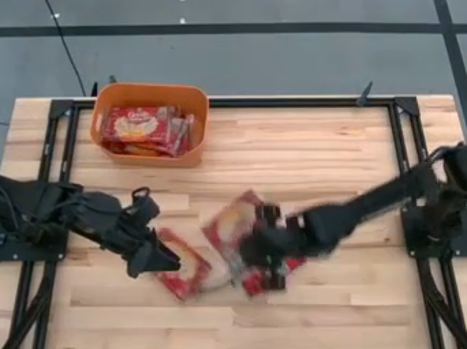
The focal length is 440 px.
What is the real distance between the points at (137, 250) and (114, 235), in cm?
7.4
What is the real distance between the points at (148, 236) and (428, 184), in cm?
48.9
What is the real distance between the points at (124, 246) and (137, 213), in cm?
6.0
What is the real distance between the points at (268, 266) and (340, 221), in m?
0.219
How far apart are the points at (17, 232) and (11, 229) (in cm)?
1.3
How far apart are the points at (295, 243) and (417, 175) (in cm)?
23.3
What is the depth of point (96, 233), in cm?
73.5
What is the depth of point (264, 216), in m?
0.898
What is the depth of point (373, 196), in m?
0.708
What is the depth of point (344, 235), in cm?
72.7
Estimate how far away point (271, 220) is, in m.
0.904
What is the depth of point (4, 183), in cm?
70.8
